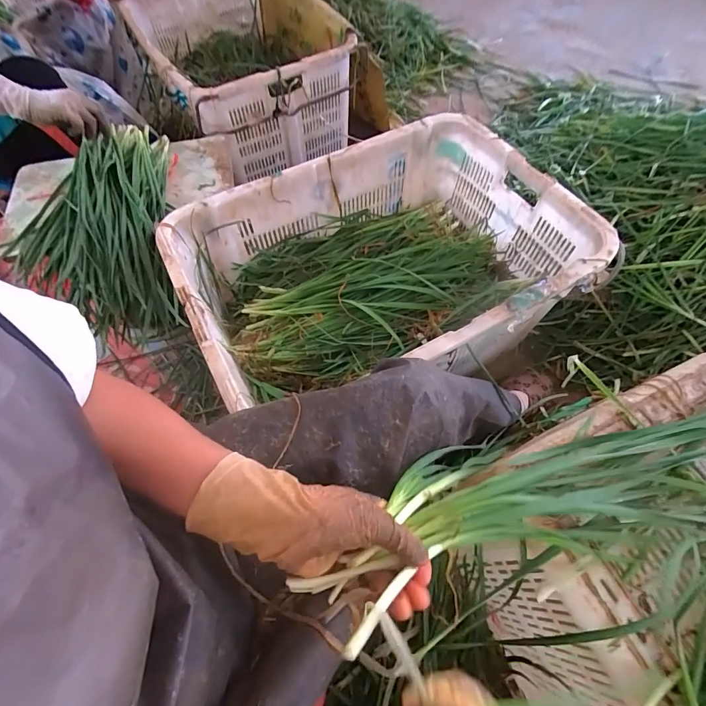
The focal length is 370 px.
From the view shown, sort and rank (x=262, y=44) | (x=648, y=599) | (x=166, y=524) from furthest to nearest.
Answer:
(x=262, y=44), (x=648, y=599), (x=166, y=524)

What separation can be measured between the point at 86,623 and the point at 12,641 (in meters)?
0.034

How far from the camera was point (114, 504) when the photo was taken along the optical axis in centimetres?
24.4

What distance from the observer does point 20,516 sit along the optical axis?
0.599 ft

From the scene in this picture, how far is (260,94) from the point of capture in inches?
36.37

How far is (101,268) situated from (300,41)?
3.159 feet

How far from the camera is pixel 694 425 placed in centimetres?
44.1

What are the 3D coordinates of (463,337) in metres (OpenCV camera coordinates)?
(0.156, -0.022, 0.529)

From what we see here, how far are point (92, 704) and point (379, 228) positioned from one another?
2.733 ft

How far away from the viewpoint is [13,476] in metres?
0.188

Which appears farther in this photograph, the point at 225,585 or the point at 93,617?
the point at 225,585

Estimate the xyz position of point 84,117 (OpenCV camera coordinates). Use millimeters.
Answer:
(-507, -443, 706)

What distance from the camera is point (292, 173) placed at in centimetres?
70.9

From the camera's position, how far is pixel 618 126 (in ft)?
3.433

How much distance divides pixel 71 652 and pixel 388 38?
188.5 centimetres

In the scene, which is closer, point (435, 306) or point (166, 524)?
point (166, 524)

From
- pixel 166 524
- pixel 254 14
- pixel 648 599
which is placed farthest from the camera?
pixel 254 14

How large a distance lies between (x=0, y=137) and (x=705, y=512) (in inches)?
54.95

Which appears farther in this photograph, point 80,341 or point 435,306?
point 435,306

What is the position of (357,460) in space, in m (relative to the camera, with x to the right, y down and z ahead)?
(0.004, 0.107, 0.373)

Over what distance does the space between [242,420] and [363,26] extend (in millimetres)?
1657

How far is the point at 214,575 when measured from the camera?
35.7 cm

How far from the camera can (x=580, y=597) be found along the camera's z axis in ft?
1.248
